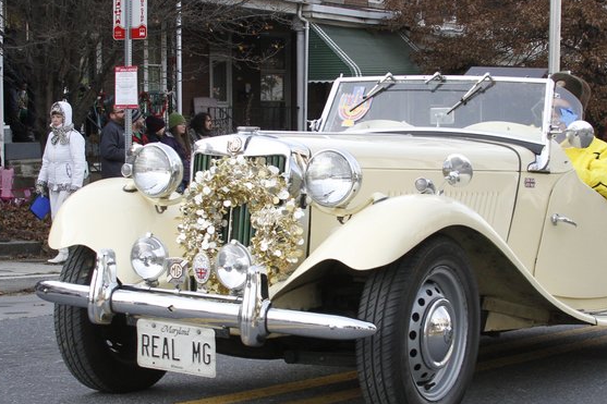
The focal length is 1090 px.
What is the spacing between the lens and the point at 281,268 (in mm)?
4646

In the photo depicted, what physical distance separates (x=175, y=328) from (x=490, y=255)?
151 centimetres

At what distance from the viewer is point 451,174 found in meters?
5.06

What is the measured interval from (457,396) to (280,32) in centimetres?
2085

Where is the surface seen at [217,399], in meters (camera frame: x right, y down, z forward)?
(-0.42, 0.97, 5.38)

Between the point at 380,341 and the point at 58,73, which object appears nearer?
the point at 380,341

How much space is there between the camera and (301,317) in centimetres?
426

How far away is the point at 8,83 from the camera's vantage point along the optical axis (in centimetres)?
1881

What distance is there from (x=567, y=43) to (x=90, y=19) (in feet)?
39.5

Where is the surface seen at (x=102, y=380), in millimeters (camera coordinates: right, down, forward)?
(-972, 867, 5324)

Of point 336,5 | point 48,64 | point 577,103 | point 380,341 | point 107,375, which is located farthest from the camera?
point 336,5

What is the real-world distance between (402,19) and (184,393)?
20.3 meters

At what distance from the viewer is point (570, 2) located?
21.5 m

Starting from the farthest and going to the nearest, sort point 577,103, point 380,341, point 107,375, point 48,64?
point 48,64
point 577,103
point 107,375
point 380,341

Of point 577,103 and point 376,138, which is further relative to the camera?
point 577,103

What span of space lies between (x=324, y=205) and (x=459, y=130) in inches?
70.5

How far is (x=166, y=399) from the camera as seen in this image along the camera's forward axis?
539 centimetres

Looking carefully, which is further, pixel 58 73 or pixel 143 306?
pixel 58 73

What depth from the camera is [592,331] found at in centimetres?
781

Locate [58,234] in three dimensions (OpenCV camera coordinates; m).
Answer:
(-1.17, 0.16, 5.24)

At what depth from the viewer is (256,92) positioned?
2527 cm

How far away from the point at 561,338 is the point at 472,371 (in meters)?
2.81

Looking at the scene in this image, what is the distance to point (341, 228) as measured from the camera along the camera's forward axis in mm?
4569
